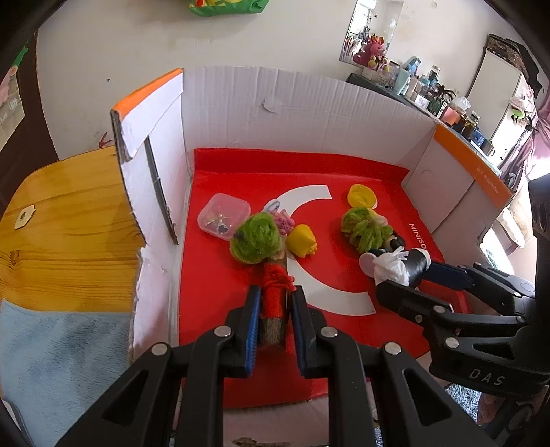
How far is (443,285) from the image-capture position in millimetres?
133

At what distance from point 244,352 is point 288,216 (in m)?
0.107

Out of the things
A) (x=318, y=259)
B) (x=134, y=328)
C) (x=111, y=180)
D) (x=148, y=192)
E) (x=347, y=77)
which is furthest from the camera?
(x=347, y=77)

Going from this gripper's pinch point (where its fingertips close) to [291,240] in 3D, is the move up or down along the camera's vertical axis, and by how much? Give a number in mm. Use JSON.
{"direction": "up", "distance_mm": 33}

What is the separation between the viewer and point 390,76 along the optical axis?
2.458ft

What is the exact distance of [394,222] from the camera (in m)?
0.201

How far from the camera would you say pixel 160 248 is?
116 mm

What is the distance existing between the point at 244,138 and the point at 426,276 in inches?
7.98

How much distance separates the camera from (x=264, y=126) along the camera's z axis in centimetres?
17.2

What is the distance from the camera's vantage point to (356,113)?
170 mm

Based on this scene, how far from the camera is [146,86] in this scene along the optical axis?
0.066 m

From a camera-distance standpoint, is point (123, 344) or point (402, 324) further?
point (402, 324)

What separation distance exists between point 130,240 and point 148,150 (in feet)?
0.322

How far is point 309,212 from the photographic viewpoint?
0.188 meters

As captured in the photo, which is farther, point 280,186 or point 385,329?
point 280,186

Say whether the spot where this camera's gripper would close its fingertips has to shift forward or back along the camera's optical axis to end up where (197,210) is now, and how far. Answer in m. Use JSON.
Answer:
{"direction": "forward", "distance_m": 0.039}

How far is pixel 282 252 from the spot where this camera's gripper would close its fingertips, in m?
0.027

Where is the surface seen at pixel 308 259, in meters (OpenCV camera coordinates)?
(0.025, 0.016, 0.158)

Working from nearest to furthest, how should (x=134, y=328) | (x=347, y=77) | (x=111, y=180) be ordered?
(x=134, y=328) → (x=111, y=180) → (x=347, y=77)

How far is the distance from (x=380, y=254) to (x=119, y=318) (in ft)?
0.631

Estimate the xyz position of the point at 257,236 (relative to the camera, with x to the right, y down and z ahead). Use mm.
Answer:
(-11, -1, 127)

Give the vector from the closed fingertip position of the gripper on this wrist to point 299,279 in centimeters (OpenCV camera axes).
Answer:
(1.7, -0.6, 1.6)

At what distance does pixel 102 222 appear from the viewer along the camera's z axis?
15.3cm

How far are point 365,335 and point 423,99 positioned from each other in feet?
4.388

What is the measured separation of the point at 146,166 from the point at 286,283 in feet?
0.331

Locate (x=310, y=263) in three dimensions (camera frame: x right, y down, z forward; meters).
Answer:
(0.026, 0.019, 0.156)
